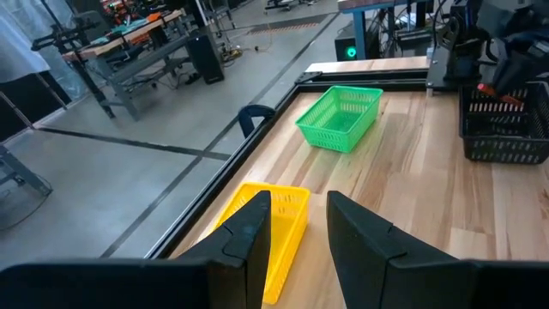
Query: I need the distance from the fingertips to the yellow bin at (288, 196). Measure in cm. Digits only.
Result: 29.0
